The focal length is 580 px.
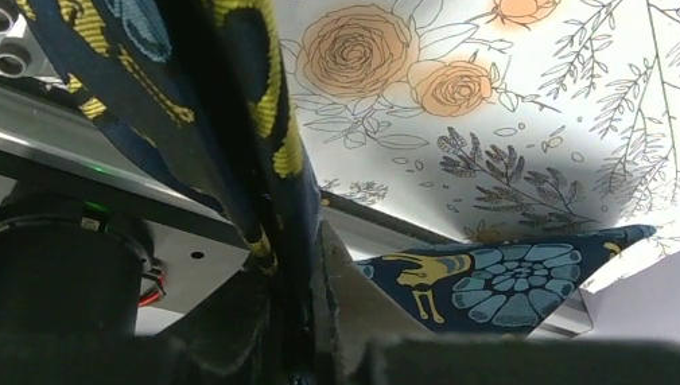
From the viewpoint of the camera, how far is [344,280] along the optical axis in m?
0.100

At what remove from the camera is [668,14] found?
0.638ft

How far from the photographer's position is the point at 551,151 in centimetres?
24.5

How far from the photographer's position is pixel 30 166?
0.213 m

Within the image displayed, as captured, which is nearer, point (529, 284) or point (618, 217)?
point (529, 284)

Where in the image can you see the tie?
(173,2)

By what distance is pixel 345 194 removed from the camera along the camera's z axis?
25.4 centimetres

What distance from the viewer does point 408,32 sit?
0.618 feet

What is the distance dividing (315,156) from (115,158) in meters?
0.079

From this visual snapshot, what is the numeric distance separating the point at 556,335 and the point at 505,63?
0.226 meters

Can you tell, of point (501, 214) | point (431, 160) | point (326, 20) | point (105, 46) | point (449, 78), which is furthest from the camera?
point (501, 214)

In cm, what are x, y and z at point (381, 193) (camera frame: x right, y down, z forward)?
(1.8, 0.0, 25.6)

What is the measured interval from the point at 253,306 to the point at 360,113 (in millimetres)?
137

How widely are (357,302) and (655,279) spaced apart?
313mm

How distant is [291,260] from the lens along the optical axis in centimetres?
10.0

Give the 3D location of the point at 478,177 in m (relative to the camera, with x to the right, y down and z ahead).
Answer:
(0.059, -0.007, 0.253)

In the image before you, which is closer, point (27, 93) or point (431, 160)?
point (27, 93)

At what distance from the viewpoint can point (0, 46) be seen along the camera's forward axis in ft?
0.526
